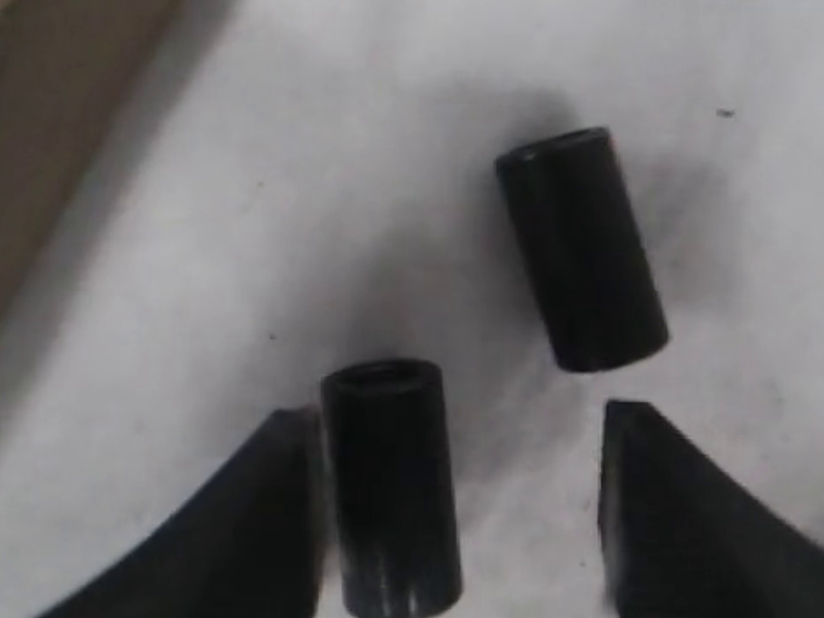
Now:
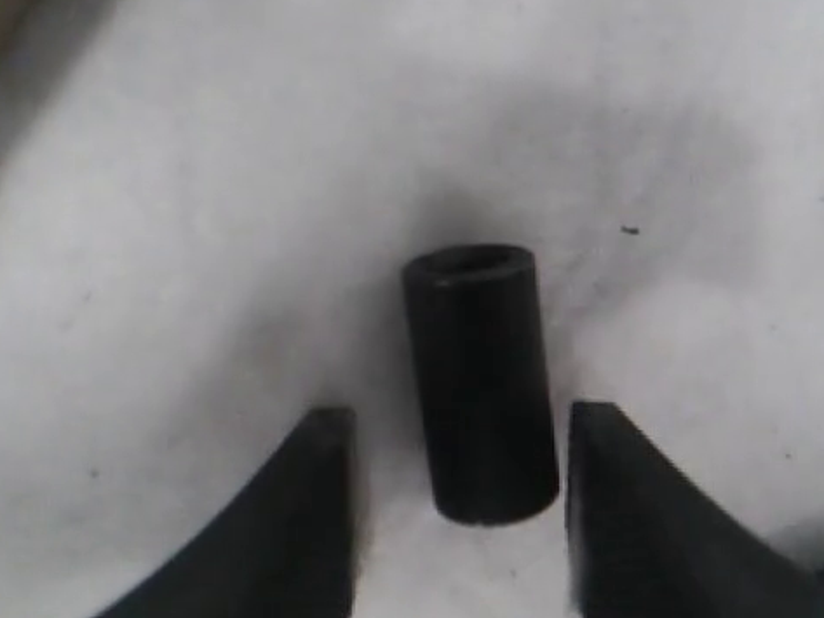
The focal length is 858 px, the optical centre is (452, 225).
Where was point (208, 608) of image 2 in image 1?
on the gripper
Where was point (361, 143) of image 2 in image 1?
[527, 1]
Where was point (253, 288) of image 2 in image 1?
[428, 150]
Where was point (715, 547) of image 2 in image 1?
on the gripper
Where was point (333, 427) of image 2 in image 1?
on the gripper
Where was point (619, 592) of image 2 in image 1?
on the gripper
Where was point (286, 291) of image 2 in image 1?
[460, 153]
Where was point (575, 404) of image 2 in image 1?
on the gripper
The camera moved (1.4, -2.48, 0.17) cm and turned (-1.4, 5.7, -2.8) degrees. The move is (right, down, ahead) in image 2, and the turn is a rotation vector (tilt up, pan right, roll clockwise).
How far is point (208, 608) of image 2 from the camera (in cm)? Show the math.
Match in image 1: it moves with the camera, so can't triangulate
Estimated depth ≈ 7.1 cm
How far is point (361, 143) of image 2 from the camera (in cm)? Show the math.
Match in image 1: (527, 1)
Lens distortion: small
Without the rotation = (527, 1) rotated by (1.4, -5.7, 2.8) degrees = (453, -19)
Disparity in y = -19 - 143 = -162 px
Pixels from centre = -19 - 225 = -244 px
Depth = (focal length · move down - pixels from centre · move ahead) / disparity = (858 · (-2.48) - (-244) · 0.17) / (-162) = (-2127.84 - (-41.48)) / (-162) = -2086.36 / (-162) = 12.9 cm
